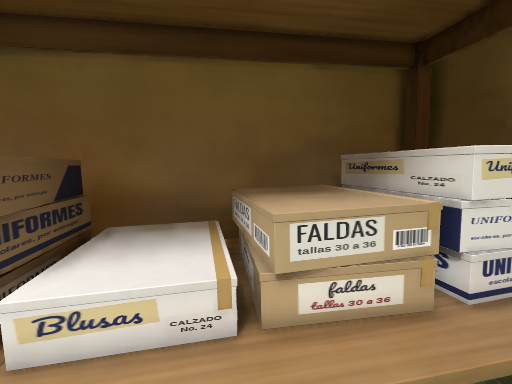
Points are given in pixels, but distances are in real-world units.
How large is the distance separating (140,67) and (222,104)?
0.245 m

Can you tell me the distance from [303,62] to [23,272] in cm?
78.6

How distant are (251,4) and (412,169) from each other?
1.656ft

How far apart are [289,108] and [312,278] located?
61.6 cm

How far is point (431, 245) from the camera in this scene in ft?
1.291

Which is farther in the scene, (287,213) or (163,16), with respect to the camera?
(163,16)

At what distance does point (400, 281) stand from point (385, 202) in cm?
11.3

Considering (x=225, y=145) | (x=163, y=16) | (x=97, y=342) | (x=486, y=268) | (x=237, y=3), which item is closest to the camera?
(x=97, y=342)

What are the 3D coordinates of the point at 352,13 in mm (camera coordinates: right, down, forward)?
(238, -441, 660)

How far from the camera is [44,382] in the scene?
0.278m

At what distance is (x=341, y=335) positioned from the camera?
0.342 meters

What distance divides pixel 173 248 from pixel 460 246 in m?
0.453

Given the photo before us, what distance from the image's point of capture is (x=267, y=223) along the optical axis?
36.2cm

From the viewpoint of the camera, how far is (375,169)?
0.592m

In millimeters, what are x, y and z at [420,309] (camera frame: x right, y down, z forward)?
(239, 171, 388)

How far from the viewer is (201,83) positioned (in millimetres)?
785

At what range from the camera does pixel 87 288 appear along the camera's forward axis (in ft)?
1.032

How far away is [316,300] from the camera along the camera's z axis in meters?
0.363

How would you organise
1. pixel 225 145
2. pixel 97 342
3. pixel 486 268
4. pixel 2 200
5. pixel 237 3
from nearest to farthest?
1. pixel 97 342
2. pixel 2 200
3. pixel 486 268
4. pixel 237 3
5. pixel 225 145

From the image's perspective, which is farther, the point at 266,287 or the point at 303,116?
the point at 303,116

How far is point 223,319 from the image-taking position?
1.111 feet

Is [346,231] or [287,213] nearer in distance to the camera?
[287,213]

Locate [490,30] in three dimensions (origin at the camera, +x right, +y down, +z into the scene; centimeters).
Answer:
(55.4, -38.1, 63.1)
